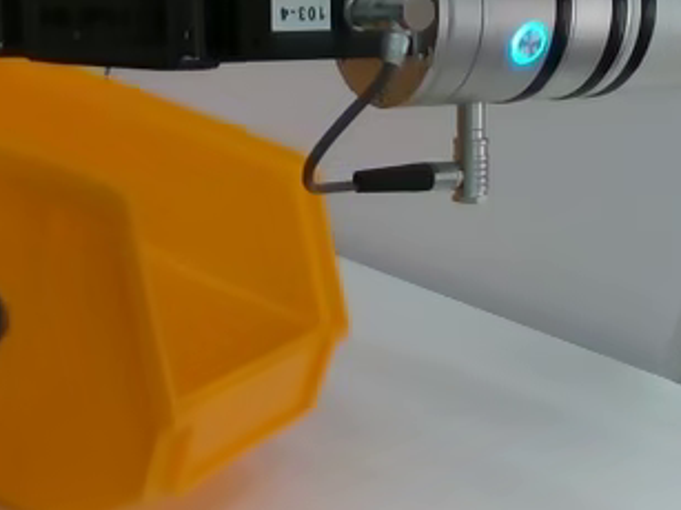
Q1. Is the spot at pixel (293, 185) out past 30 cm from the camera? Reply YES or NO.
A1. YES.

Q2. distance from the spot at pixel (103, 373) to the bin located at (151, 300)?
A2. Roughly 3.1 cm in a straight line.

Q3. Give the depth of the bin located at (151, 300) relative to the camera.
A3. About 41.3 cm.

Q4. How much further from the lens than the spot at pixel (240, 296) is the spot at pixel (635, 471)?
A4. Around 10.2 cm, I think.

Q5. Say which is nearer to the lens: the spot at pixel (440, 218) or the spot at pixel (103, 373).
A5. The spot at pixel (103, 373), I think.

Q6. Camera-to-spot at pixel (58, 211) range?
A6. 41.8 cm.

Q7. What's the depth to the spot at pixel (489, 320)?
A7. The spot at pixel (489, 320) sits about 81.3 cm away.

